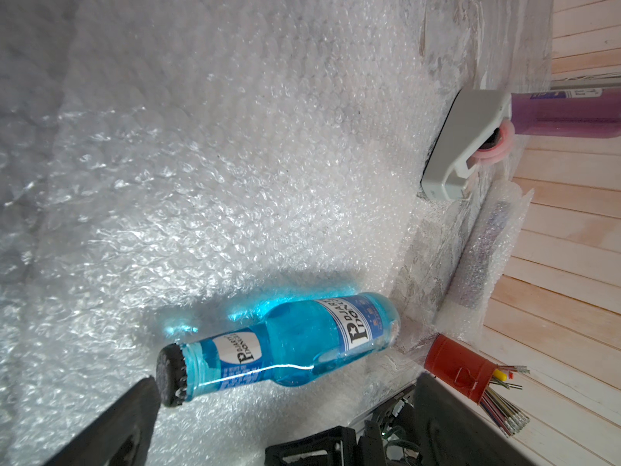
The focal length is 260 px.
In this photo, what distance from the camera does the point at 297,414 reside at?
0.278 meters

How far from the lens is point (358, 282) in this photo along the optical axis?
28.3cm

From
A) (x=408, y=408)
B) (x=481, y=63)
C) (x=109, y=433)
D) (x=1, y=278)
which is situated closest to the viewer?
(x=109, y=433)

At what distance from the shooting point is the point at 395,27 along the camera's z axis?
21.1cm

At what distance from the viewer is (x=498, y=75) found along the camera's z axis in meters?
0.404

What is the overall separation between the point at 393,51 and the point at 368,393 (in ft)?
1.391

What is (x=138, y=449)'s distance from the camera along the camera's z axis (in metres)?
0.076

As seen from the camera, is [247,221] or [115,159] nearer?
[115,159]

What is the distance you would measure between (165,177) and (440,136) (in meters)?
0.307

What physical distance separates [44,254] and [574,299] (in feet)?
2.989

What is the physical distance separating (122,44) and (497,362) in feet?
3.019

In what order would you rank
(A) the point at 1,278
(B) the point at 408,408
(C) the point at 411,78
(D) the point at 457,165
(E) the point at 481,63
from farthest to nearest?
1. (B) the point at 408,408
2. (E) the point at 481,63
3. (D) the point at 457,165
4. (C) the point at 411,78
5. (A) the point at 1,278

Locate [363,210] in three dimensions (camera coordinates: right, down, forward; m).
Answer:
(0.048, -0.019, 0.252)

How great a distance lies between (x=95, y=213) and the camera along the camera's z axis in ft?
0.340

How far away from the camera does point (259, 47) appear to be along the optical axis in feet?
0.450

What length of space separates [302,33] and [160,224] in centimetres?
13.0

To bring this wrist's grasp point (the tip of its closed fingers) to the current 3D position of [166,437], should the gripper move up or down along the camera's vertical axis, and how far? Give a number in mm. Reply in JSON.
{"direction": "down", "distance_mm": 75}

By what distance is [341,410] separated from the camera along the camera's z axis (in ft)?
1.185

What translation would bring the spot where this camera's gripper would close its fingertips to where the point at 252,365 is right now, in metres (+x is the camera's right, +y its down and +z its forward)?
(-0.024, 0.017, 0.049)

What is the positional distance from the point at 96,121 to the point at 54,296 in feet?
0.234

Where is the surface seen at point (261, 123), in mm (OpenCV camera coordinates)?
(-30, -59, 150)

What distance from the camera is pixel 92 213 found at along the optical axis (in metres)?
0.103

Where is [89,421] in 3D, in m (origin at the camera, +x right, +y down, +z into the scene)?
(-0.117, 0.093, 0.124)

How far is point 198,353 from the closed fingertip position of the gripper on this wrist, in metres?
0.059

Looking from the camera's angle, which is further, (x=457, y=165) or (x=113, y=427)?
(x=457, y=165)

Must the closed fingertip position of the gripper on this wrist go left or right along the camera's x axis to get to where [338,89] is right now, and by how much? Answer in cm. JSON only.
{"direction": "right", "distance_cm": 2.8}
